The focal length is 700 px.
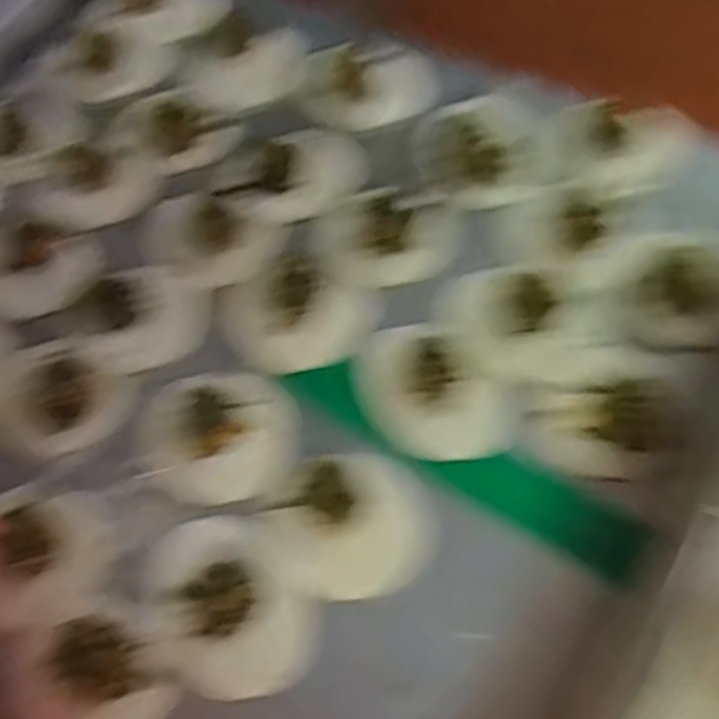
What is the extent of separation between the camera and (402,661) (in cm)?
40.4

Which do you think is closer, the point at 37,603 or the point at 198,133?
the point at 37,603

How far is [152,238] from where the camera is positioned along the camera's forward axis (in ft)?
1.807

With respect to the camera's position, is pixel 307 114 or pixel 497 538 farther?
pixel 307 114

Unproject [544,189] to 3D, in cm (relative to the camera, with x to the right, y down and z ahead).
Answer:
(14.0, -12.8, 53.7)

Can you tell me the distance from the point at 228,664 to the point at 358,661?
0.075 metres

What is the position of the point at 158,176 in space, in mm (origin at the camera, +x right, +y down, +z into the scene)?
(-163, -148, 573)

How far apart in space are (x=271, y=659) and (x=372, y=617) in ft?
0.208

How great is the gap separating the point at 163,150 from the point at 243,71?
0.110m

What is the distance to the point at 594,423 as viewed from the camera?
449 millimetres

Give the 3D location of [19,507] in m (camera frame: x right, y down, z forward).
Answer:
(-0.216, 0.094, 0.443)

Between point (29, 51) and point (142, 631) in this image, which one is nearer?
point (142, 631)

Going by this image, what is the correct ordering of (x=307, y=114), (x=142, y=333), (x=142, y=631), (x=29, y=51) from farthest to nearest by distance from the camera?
(x=29, y=51) > (x=307, y=114) > (x=142, y=333) > (x=142, y=631)

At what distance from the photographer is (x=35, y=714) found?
0.389 meters

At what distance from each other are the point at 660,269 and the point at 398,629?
0.291m

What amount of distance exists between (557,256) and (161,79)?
1.247 ft

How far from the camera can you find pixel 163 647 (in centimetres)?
40.4

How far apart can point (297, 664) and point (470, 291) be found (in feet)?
0.892

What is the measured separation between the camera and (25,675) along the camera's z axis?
0.395m

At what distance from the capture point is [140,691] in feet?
1.297

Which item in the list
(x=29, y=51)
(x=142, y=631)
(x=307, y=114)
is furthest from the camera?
(x=29, y=51)

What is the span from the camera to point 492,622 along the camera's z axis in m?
0.402

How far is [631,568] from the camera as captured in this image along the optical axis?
39.8 centimetres
